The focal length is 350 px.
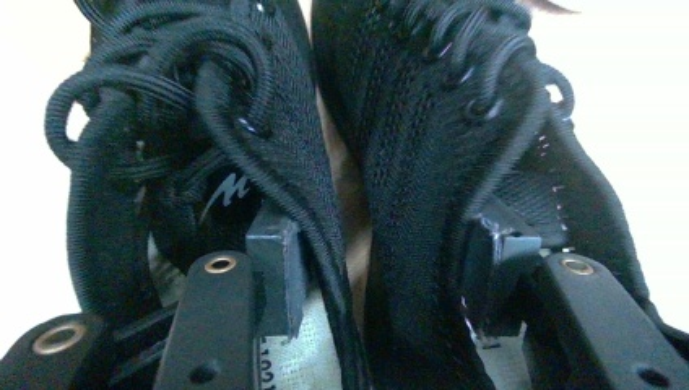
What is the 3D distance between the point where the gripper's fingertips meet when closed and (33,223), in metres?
0.166

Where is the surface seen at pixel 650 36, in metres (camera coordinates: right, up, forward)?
(0.192, 0.099, 0.220)

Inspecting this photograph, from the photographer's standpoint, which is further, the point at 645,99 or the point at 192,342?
the point at 645,99

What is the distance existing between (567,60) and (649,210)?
3.86 inches

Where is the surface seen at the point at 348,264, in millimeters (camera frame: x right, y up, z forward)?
(2, -34, 176)

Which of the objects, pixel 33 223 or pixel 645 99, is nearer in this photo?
pixel 33 223

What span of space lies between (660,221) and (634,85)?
0.272 ft

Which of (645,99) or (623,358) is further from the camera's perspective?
(645,99)

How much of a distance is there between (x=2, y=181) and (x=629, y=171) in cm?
33.0

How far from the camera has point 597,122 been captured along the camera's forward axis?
0.673 ft

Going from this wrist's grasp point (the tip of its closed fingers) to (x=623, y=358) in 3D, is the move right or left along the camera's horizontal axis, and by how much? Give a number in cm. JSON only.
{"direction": "right", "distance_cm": 3.1}

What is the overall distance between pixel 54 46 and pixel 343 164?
0.154m

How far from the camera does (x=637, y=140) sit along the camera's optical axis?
0.205 meters

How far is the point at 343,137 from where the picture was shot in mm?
178

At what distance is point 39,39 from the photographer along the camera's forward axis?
0.565 feet

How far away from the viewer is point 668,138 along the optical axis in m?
0.208

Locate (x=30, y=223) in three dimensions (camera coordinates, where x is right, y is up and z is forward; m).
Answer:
(-0.150, -0.013, 0.166)

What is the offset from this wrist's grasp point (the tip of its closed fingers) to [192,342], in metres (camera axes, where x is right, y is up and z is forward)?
(-0.033, -0.015, -0.060)

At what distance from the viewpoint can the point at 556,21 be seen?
0.215 meters

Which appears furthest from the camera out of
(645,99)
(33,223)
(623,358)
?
(645,99)

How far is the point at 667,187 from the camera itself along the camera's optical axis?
0.662ft

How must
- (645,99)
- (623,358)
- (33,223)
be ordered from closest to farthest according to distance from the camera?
(623,358) < (33,223) < (645,99)

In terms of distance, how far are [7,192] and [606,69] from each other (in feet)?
1.091

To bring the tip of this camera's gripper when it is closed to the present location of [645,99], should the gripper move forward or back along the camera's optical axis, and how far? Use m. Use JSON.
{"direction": "forward", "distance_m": 0.097}

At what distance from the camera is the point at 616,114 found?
0.207 meters

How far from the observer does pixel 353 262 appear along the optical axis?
17.6 centimetres
